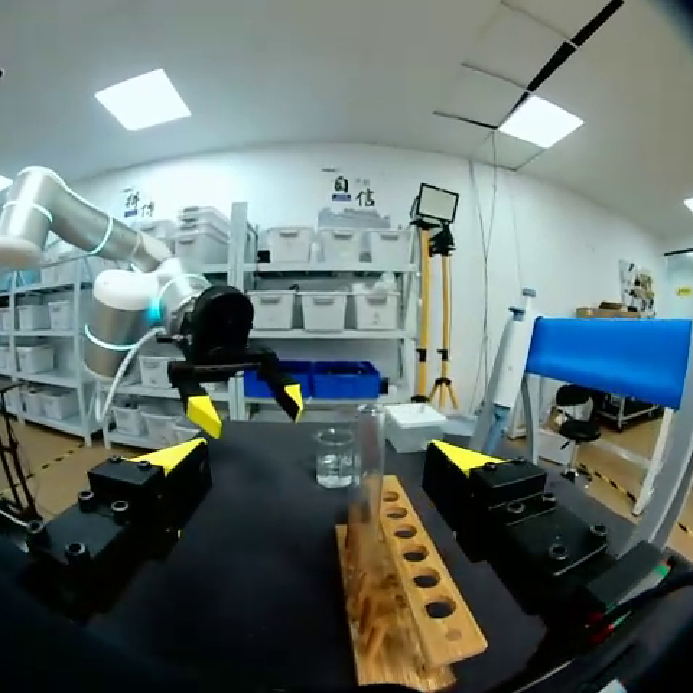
Estimate depth: the white box at (324, 306). In m, please.
1.80 meters.
The white box at (324, 306) width in m?
0.25 meters.
